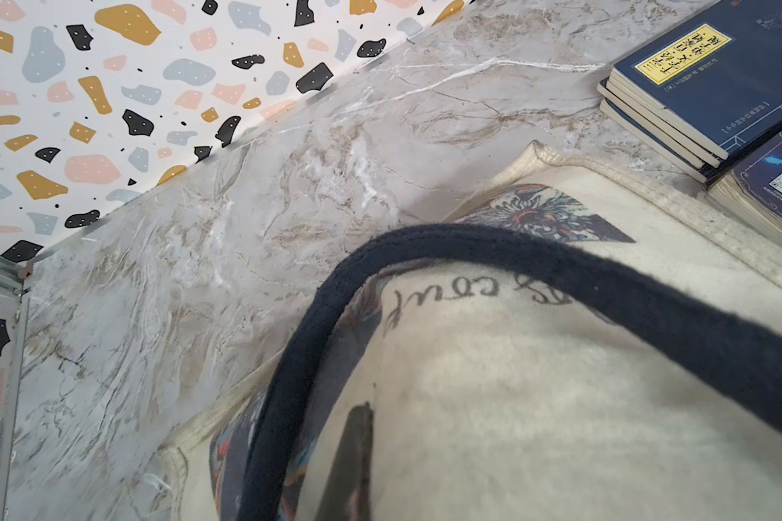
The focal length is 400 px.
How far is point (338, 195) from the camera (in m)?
0.482
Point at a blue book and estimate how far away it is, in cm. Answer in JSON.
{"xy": [737, 71], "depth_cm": 36.8}
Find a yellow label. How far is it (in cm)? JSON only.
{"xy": [686, 51], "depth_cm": 39.0}
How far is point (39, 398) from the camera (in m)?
0.446
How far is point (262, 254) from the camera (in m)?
0.466
